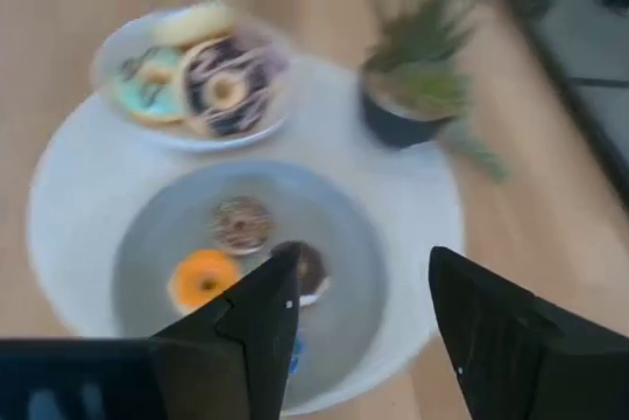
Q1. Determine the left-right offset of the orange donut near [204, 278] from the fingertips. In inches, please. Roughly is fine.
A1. Looks like 4 in to the left.

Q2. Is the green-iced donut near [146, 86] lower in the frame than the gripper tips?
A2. No.

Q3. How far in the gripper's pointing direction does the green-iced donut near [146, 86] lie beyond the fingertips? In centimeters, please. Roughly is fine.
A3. 25 cm from the fingertips.

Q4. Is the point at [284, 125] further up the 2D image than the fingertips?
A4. Yes.

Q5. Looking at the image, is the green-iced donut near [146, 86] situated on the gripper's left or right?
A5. I'd say left.

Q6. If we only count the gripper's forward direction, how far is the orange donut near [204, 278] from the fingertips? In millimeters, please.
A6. 128 mm forward.

